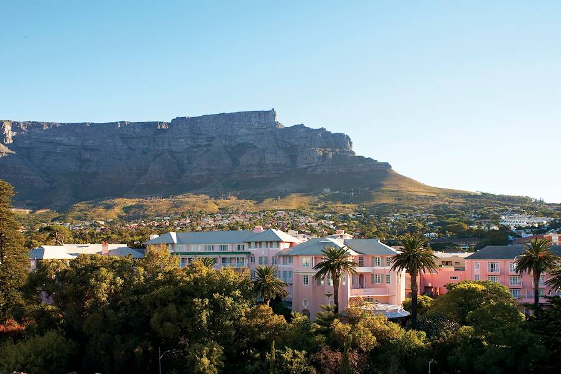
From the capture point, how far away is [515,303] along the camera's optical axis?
223ft

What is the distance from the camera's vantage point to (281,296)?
2557 inches

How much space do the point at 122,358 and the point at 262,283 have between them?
48.9 ft

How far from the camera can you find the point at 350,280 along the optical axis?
6875cm

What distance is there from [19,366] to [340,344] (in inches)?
1045

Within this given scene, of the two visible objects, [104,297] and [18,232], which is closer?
[104,297]

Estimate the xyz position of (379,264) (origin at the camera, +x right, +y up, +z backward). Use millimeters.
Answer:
(10798, -8433, -71812)

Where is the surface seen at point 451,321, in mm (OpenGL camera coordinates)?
(16569, -13073, -63688)

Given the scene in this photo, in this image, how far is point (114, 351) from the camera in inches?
2199

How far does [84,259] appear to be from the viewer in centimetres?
6500

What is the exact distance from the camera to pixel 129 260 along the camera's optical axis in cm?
6612

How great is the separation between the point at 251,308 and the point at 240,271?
37.5ft

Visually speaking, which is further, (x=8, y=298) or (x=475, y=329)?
(x=8, y=298)

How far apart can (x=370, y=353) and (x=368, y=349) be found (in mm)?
866

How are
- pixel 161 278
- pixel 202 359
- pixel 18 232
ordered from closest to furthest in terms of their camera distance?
pixel 202 359 < pixel 161 278 < pixel 18 232

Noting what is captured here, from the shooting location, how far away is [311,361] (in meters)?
53.6

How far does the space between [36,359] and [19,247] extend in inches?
866

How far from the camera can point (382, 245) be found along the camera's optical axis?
7281 cm

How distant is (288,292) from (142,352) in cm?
2253

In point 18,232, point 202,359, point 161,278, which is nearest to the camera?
point 202,359

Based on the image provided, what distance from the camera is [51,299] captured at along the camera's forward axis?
77.4 meters

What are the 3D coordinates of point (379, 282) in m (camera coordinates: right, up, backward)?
(10.72, -10.35, -71.31)

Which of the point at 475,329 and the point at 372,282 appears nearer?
the point at 475,329
